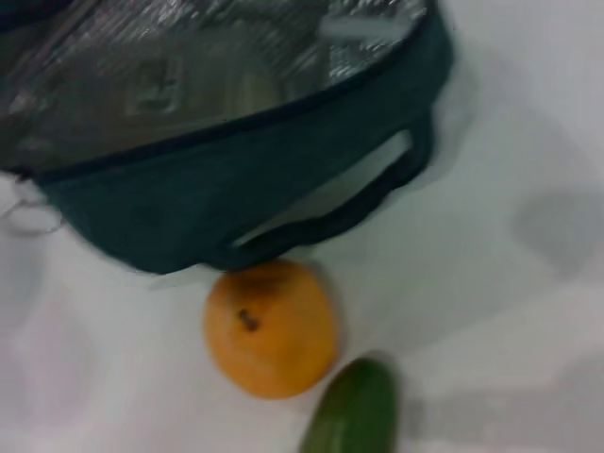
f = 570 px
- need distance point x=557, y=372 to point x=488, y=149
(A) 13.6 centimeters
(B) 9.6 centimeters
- (A) 13.6 centimeters
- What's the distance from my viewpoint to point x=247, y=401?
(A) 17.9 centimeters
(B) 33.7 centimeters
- (B) 33.7 centimeters
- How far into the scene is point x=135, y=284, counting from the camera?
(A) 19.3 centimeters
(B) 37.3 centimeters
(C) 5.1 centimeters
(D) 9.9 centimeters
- (B) 37.3 centimeters
